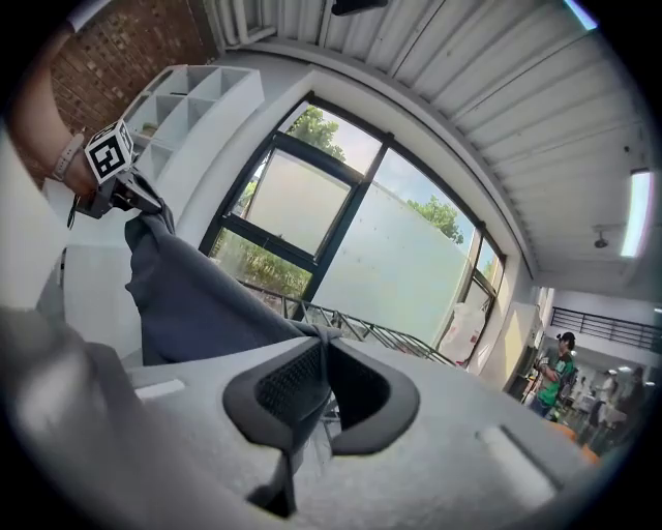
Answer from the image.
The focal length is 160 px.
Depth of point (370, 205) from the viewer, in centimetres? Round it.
About 134 cm
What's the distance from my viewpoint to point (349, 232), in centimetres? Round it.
About 131 cm
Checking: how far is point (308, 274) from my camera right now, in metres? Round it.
About 1.29 m
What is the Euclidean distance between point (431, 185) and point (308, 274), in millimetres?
About 1646 mm
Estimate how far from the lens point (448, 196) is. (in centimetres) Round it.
About 149 cm
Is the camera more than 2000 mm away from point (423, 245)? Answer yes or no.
No
